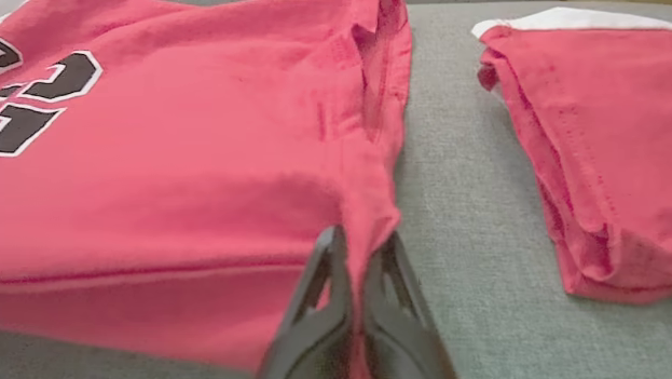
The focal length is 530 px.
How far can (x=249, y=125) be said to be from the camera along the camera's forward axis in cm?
20.5

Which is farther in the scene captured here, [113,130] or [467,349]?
[113,130]

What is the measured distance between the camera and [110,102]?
0.769 feet

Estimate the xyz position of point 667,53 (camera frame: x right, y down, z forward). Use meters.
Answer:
(0.143, -0.059, 0.225)

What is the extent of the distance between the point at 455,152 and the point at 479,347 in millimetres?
98

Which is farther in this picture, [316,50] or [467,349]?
[316,50]

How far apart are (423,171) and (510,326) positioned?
81 mm

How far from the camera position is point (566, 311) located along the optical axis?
0.605ft

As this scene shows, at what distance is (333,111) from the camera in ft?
0.689

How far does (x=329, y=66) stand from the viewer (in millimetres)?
249

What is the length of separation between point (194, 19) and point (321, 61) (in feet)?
0.256

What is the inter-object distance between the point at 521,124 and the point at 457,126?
0.048 meters

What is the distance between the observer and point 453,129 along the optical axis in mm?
257

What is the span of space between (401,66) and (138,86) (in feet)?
0.428

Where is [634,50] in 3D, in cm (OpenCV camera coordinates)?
(13.2, -6.1, 23.1)

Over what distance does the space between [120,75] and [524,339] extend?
21.4 cm

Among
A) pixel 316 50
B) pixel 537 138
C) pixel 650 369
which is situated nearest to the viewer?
pixel 650 369

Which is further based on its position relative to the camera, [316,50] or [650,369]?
[316,50]

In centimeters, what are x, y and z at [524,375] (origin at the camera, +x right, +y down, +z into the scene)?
(6.1, 6.0, 17.0)

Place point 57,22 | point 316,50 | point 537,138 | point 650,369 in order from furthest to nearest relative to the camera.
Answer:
1. point 57,22
2. point 316,50
3. point 537,138
4. point 650,369

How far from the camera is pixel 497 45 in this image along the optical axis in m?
0.236

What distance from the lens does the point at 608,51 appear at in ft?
0.746

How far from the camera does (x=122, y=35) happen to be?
281 mm
